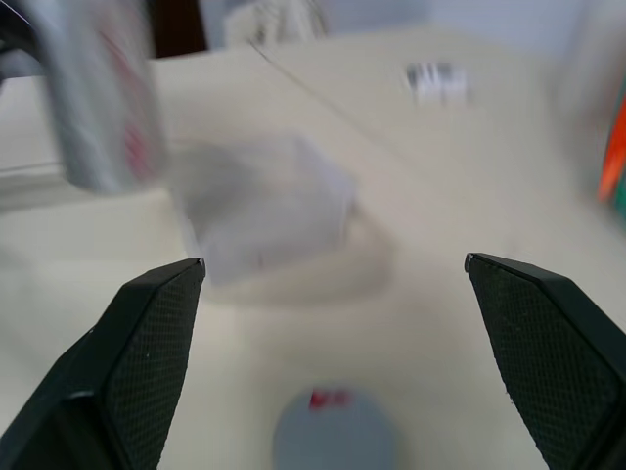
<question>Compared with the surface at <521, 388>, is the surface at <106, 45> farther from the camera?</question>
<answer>yes</answer>
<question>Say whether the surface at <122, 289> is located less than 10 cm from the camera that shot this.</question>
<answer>yes</answer>
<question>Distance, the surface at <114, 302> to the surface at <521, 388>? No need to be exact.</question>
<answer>8 cm</answer>
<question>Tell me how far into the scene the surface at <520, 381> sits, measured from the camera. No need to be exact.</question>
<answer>8 cm</answer>
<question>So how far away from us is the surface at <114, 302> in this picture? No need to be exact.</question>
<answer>7 cm</answer>
